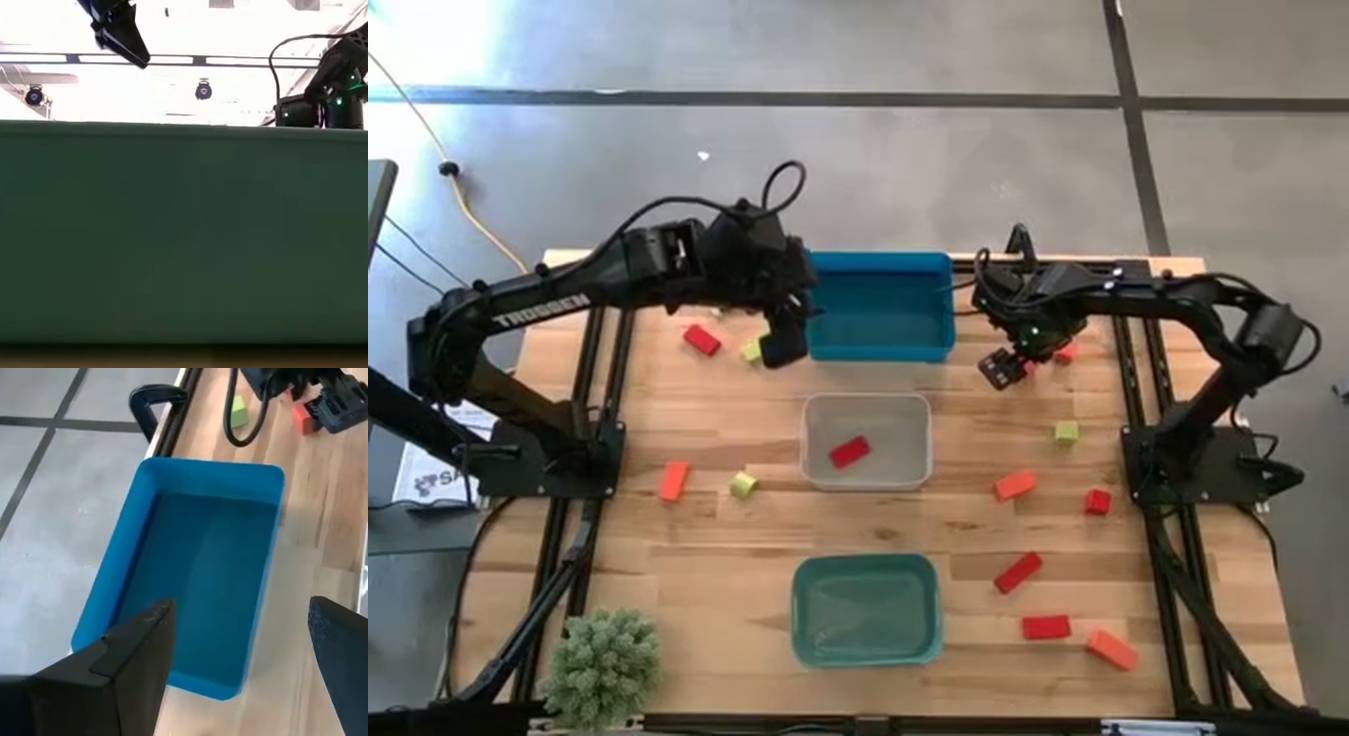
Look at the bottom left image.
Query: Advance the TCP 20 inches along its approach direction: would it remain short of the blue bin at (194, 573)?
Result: no
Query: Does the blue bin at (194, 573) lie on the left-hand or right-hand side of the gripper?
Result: left
